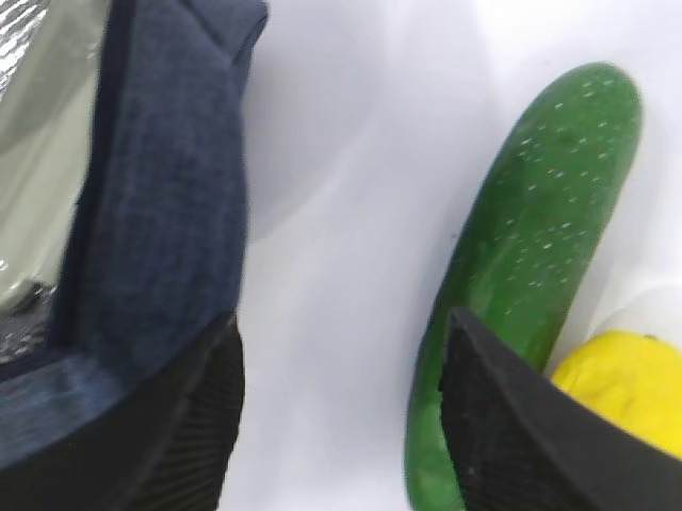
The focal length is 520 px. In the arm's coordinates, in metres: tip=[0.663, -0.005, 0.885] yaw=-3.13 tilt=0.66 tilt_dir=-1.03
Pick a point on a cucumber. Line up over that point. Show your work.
Cucumber: pixel (544, 213)
Going straight down, the gripper lands at: (423, 327)
Error right in the picture ≈ 0.047 m
Error up in the picture ≈ 0.038 m
Picture right, in the arm's axes = (cos(yaw), sin(yaw)) = (cos(-3.13), sin(-3.13)) = (-1.000, -0.012)
Picture up, in the arm's axes = (-sin(yaw), cos(yaw)) = (0.012, -1.000)
Move = error right × picture right + error up × picture up = 0.047 × (-1.000, -0.012) + 0.038 × (0.012, -1.000) = (-0.047, -0.039) m
Goal = tip + move = (0.663, -0.005) + (-0.047, -0.039) = (0.616, -0.044) m
Distance to move = √((-0.047)² + (-0.039)²) = 0.061 m
Lined up already (within 0.02 m)? 0.061 ≥ 0.02, so no
